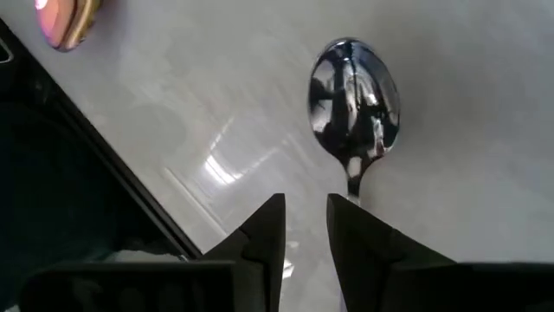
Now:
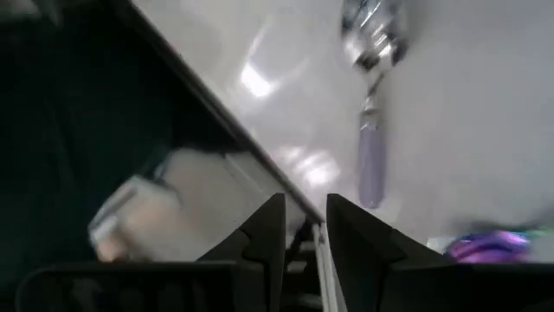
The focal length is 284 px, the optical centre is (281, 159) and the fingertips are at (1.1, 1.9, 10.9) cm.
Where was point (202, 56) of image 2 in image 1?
[158, 148]
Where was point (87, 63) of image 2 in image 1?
out of view
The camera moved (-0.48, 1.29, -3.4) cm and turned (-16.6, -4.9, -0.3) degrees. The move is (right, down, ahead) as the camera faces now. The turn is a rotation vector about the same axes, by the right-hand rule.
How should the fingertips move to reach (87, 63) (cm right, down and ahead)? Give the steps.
Match in image 1: out of view, so can't triangulate
Depth ≈ 25.7 cm
Right of the camera ≈ -17.8 cm
Down from the camera ≈ -8.8 cm
From the fingertips = (right, down, depth) − fingertips = (-17.8, -8.8, 25.7) − (1.1, 1.9, 10.9) = (-18.9, -10.7, 14.8) cm
If I closed now, would that point be between the fingertips? no
